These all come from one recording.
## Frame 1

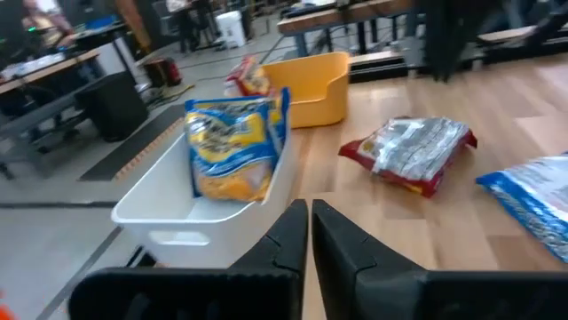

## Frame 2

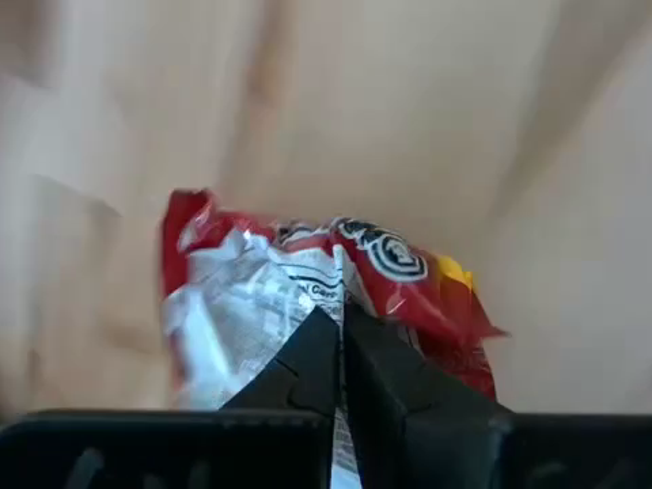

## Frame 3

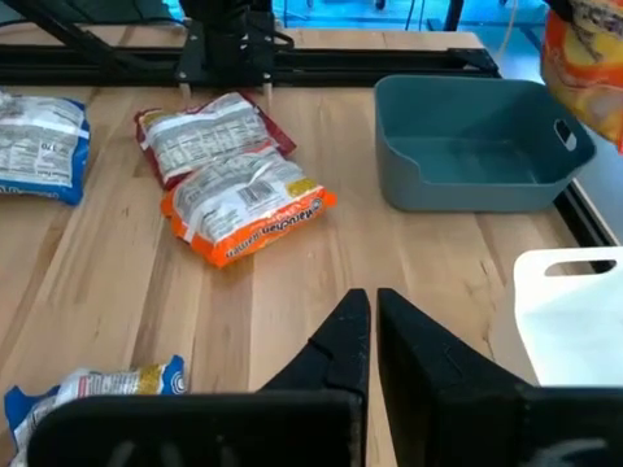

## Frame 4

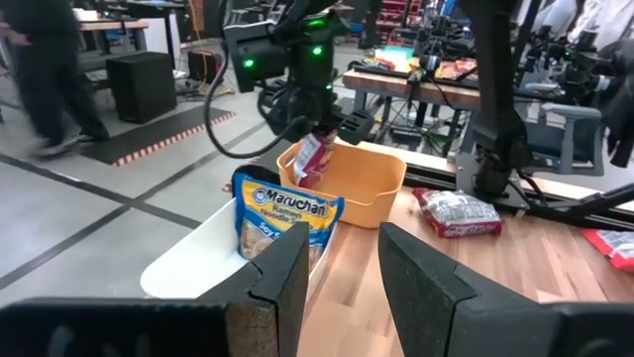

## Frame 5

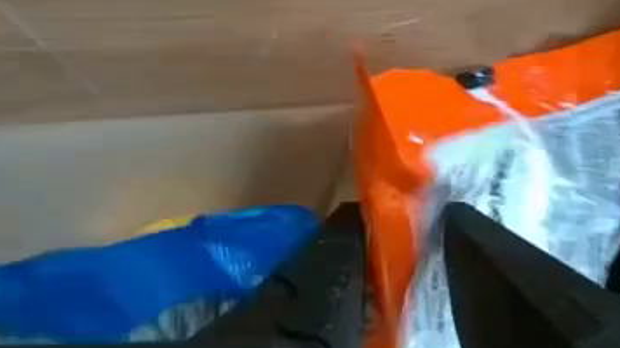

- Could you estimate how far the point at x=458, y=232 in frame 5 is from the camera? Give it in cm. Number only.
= 10
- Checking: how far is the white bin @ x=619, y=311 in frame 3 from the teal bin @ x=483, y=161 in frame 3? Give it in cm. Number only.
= 21
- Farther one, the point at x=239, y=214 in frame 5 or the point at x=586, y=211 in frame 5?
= point at x=586, y=211 in frame 5
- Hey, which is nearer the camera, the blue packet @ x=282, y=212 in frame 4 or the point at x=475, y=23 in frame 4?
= blue packet @ x=282, y=212 in frame 4
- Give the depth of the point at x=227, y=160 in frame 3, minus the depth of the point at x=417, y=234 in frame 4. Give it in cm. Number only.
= -10
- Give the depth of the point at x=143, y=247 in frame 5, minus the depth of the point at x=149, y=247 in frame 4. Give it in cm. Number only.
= -153
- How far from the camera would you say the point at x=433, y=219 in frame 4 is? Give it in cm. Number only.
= 53
